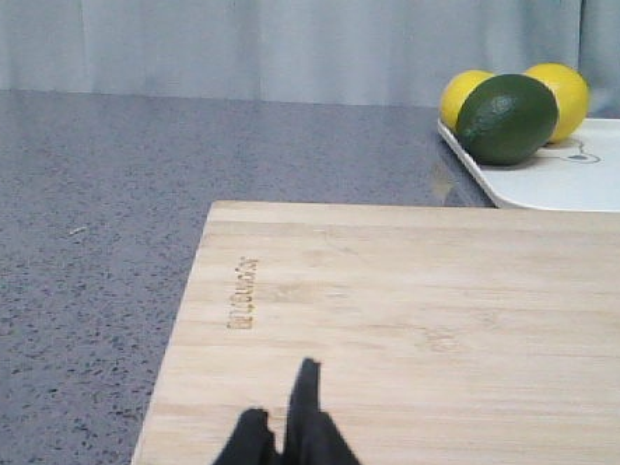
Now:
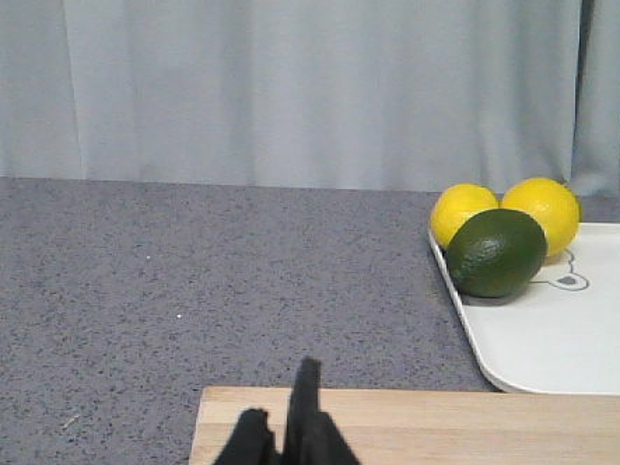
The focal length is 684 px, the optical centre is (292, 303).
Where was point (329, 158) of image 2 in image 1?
[335, 74]
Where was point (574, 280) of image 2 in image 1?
[585, 157]
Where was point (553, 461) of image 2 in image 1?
[573, 248]
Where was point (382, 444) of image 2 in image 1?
[397, 237]
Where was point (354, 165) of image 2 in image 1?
[360, 81]
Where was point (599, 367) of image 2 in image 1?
[614, 208]
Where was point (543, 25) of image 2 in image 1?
out of view
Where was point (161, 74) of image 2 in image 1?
out of view
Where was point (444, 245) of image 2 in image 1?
[453, 127]
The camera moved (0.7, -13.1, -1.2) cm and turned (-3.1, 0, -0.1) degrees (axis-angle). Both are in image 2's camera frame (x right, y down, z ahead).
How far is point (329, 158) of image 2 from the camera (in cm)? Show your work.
Same point in image 1: (335, 74)
Lens distortion: small
Corrected for the turn = (335, 74) rotated by (3.1, 0, 0.1) degrees = (336, 32)
Parallax in y = 32 - 158 = -126 px
Pixels from centre = 32 - 303 = -271 px
Depth = (focal length * move down - pixels from centre * move ahead) / parallax = (684 * (-13.1) - (-271) * (-1.2)) / (-126) = (-8960.4 - 325.2) / (-126) = -9285.6 / (-126) = 73.7 cm
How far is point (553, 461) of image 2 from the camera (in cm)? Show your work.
Same point in image 1: (573, 248)
Lens distortion: small
Corrected for the turn = (573, 248) rotated by (3.1, 0, 0.1) degrees = (575, 211)
Parallax in y = 211 - 461 = -250 px
Pixels from centre = 211 - 303 = -92 px
Depth = (focal length * move down - pixels from centre * move ahead) / parallax = (684 * (-13.1) - (-92) * (-1.2)) / (-250) = (-8960.4 - 110.4) / (-250) = -9070.8 / (-250) = 36.3 cm
